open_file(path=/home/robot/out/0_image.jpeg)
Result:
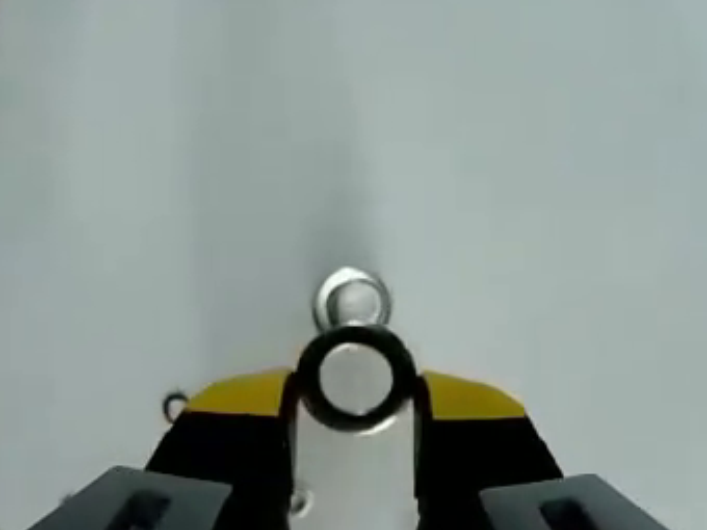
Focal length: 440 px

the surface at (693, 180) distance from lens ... 9.3 inches
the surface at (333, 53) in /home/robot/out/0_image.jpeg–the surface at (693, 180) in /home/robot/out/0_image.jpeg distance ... 10.2 inches
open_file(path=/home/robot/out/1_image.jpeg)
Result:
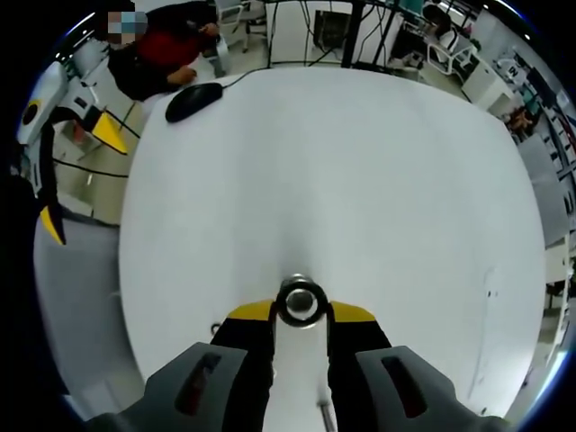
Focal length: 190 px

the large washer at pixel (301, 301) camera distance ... 4.9 inches
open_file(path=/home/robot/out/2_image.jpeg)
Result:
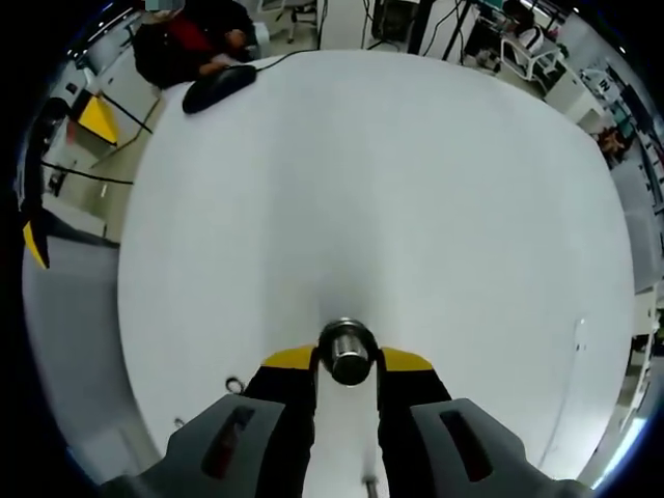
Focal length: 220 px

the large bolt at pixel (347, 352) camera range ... 3.6 inches
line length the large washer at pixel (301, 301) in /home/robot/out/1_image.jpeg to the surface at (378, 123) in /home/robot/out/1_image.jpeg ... 10.7 inches
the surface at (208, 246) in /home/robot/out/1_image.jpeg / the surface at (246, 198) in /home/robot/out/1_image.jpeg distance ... 2.7 inches
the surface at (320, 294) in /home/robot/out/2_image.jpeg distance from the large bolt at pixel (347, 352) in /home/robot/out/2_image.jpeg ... 2.8 inches
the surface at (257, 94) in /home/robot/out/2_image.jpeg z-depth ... 8.0 inches
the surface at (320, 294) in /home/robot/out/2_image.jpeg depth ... 6.2 inches
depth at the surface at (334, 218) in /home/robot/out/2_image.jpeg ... 6.7 inches
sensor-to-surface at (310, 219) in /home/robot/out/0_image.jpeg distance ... 8.7 inches
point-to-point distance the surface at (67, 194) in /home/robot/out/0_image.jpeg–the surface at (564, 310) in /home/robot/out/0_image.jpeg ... 11.2 inches
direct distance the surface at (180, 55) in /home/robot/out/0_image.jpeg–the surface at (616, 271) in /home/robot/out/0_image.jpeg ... 11.4 inches
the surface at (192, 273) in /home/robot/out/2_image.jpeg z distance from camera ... 6.3 inches
